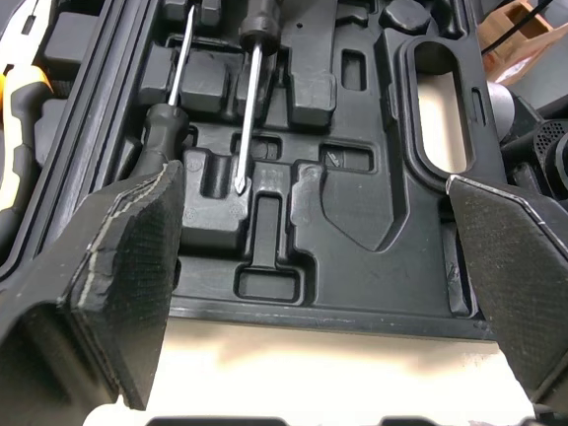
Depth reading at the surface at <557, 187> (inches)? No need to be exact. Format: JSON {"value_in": 12}
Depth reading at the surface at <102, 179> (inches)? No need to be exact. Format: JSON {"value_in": 6}
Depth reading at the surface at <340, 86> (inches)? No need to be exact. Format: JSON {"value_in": 8}
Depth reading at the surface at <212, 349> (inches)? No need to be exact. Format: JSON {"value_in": 6}
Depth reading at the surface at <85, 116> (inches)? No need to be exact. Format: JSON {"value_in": 7}
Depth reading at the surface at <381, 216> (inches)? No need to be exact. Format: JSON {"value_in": 7}
